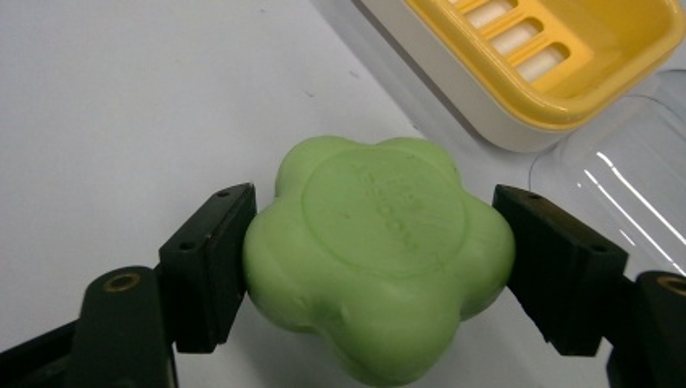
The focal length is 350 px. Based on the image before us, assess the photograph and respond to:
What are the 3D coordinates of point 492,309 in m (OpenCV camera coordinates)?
(0.055, 0.043, 0.129)

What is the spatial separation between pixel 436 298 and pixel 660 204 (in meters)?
0.147

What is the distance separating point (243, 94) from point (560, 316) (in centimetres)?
13.3

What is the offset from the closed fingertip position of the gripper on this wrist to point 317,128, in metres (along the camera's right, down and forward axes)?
(-0.019, -0.034, 0.034)

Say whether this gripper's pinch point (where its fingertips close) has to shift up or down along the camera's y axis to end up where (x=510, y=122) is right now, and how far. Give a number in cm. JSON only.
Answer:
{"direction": "up", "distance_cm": 3.2}

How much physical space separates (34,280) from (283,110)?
105 mm

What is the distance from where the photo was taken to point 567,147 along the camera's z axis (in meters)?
0.154

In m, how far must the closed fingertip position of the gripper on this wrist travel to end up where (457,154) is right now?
0.058

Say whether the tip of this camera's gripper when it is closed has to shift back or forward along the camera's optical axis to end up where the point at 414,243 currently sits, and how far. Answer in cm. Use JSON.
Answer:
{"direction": "back", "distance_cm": 4.0}

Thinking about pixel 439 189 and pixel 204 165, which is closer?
pixel 439 189

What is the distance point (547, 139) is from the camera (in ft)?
0.424

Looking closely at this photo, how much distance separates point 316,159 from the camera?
87 mm

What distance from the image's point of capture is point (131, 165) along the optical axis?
0.435ft

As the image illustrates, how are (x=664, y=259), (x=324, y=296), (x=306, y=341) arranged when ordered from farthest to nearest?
(x=664, y=259) → (x=306, y=341) → (x=324, y=296)

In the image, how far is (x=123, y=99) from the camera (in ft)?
0.464

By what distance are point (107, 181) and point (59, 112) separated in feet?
0.122

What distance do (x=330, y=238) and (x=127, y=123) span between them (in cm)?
11.2

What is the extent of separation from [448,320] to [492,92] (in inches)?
3.56

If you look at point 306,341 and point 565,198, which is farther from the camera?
point 565,198

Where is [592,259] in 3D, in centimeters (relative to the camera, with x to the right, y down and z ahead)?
(4.7, 1.2, 6.5)

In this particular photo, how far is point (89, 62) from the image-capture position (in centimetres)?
14.5

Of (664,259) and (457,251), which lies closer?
(457,251)

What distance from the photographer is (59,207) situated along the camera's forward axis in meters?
0.125

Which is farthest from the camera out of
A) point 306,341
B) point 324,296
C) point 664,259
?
point 664,259

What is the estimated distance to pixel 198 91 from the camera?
0.146 meters

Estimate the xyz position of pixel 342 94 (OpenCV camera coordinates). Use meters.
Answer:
(0.000, -0.043, 0.153)

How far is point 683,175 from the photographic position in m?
0.156
